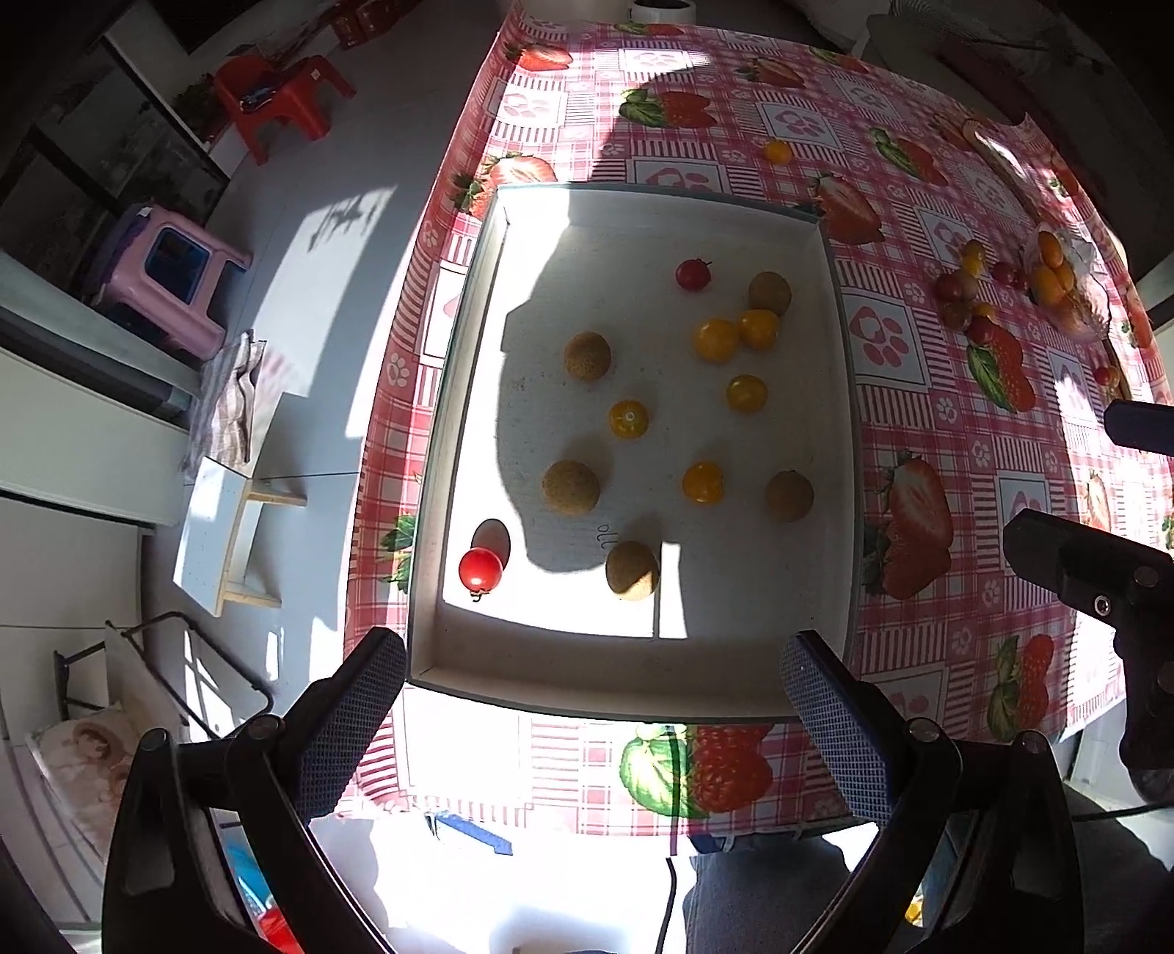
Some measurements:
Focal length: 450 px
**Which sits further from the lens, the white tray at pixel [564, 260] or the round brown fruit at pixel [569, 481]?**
the white tray

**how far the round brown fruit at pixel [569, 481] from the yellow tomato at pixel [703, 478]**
approx. 2.5 inches

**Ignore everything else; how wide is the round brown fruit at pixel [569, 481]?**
approx. 1.1 inches

